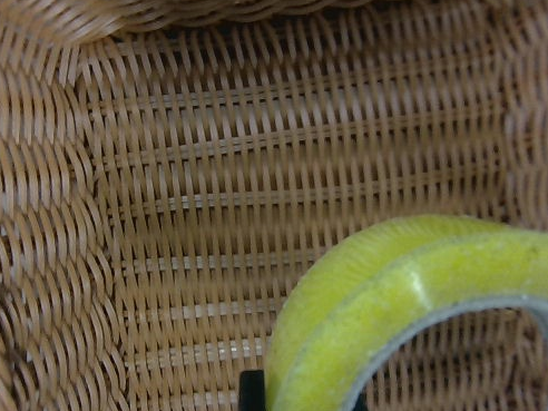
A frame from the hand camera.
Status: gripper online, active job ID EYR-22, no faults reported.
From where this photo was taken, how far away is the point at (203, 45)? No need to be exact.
22 cm.
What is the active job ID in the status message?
EYR-22
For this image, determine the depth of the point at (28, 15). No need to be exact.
18 cm.
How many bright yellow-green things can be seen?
Just one
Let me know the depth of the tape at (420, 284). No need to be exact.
11 cm.
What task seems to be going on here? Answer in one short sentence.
The gripper seems to be picking up or putting down a curved object in a woven holder.
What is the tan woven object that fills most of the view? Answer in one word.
Basket
